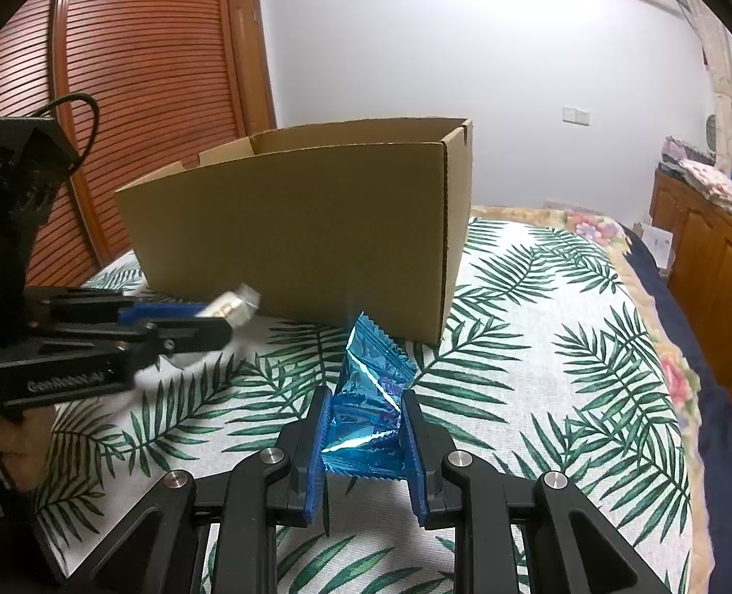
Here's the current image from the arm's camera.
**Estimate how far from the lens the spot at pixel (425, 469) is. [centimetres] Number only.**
7.2

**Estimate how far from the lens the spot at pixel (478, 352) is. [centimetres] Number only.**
19.0

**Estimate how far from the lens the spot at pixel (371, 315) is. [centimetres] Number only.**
20.3

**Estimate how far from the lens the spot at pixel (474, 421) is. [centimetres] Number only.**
15.0

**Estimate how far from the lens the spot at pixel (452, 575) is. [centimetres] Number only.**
8.6

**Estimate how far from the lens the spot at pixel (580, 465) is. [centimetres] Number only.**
11.5

